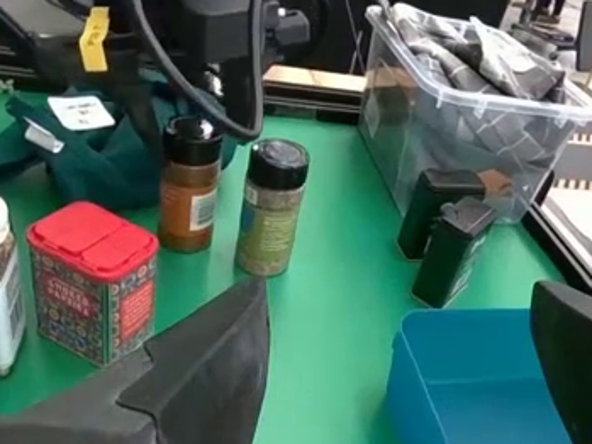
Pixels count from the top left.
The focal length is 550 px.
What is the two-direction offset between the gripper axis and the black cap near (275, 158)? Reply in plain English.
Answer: Move the gripper 0.068 m left and 0.052 m down.
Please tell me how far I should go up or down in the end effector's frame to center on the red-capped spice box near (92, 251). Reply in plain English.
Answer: Go 0.078 m down.
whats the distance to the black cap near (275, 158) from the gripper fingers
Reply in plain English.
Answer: About 0.301 m straight-line.
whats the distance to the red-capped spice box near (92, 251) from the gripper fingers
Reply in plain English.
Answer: About 0.259 m straight-line.
